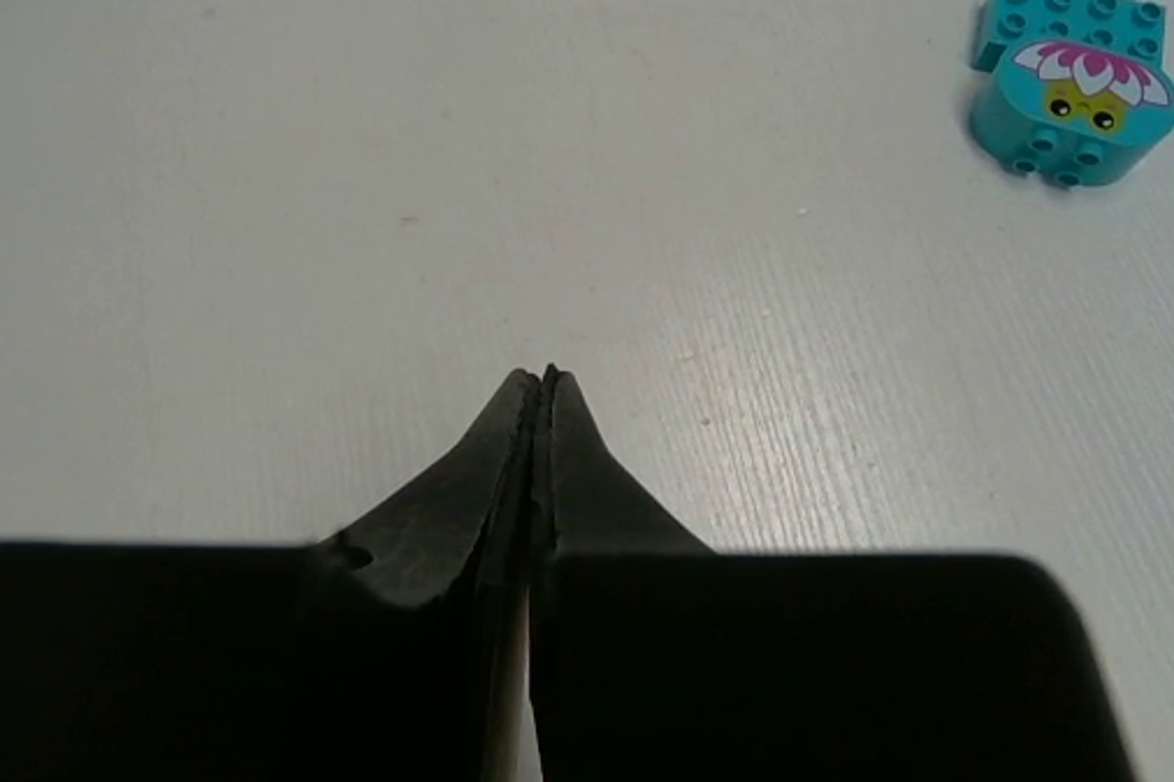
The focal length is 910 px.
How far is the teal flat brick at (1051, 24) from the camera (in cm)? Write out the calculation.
Physical size ≈ 6.7 cm
Opposite edges: (980, 24), (1165, 24)
Apparent size = 1165 - 980 = 185 px
Distance from the camera = focal length × physical size / apparent size = 910 × 6.7 / 185 = 33.0 cm
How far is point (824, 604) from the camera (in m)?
0.033
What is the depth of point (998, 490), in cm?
30.8
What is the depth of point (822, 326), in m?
0.332
